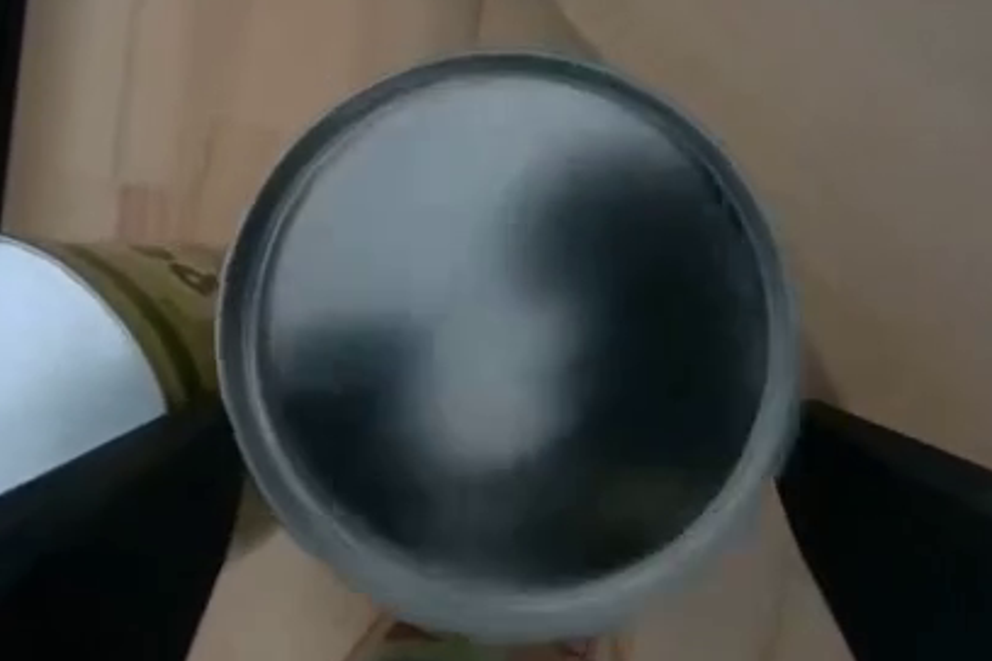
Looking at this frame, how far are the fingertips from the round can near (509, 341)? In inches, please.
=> 0.9 in
